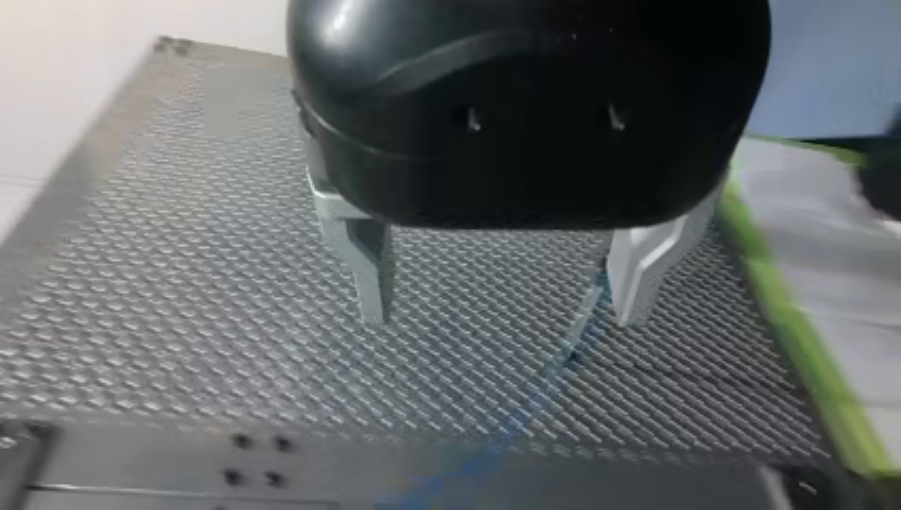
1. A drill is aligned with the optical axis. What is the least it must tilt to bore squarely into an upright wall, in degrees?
39
